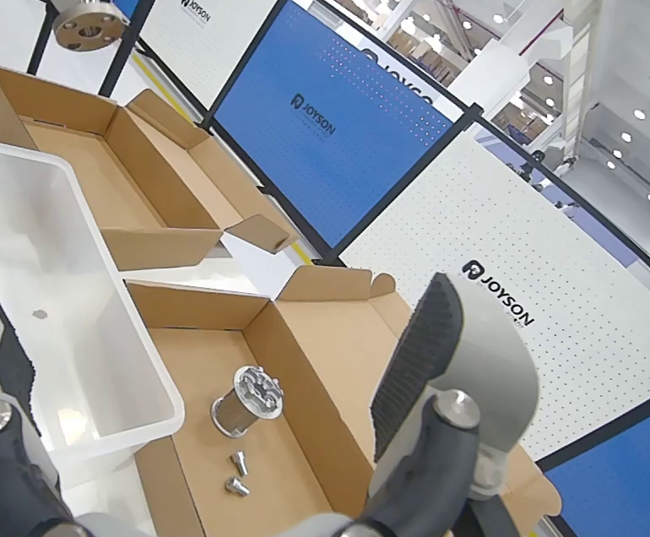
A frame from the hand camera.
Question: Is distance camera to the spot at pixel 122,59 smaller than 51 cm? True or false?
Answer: false

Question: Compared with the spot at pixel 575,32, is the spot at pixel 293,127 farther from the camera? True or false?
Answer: false

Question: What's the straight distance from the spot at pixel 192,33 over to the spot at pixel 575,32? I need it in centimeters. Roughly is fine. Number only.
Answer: 406

